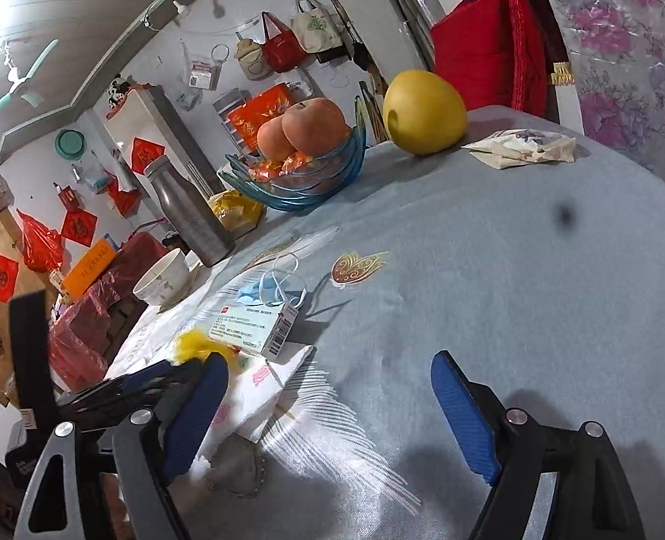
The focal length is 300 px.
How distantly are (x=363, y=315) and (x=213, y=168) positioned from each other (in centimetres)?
263.1

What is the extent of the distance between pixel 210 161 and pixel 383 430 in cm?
271.0

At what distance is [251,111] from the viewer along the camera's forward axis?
1.773m

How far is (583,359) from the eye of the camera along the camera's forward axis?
10.4 cm

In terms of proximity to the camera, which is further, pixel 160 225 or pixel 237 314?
pixel 160 225

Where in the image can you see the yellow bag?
(193, 342)

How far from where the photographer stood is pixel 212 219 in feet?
1.564

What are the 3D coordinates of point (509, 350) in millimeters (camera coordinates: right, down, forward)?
(94, 42, 136)

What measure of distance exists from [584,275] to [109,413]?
0.934 feet

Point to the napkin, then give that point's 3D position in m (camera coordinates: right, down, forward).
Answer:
[261, 393], at (-0.047, 0.082, 0.185)

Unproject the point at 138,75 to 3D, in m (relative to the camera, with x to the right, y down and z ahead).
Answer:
(-1.743, -1.768, 1.858)

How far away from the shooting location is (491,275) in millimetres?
181

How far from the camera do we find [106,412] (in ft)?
0.371

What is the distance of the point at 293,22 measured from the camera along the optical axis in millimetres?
1609

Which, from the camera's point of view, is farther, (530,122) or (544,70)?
(544,70)

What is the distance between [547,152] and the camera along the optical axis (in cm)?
22.6

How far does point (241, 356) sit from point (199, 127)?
2.593 metres

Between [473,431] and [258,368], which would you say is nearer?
[473,431]

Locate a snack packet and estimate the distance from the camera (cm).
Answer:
[522,147], 25.2 cm

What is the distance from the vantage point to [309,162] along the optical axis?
384 millimetres
